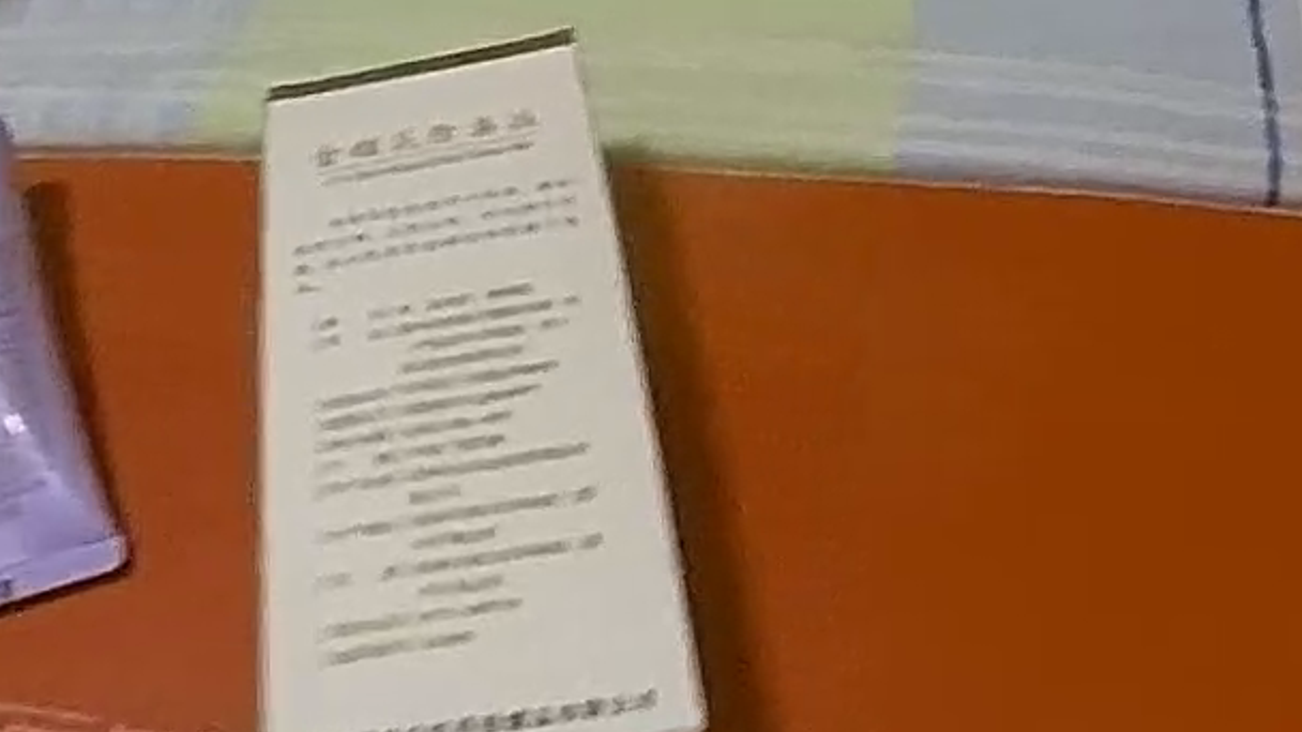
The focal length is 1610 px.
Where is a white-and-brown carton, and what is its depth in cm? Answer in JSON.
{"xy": [472, 476], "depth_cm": 23.2}
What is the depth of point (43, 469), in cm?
28.4
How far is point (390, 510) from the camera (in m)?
0.23
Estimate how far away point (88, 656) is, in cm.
27.1
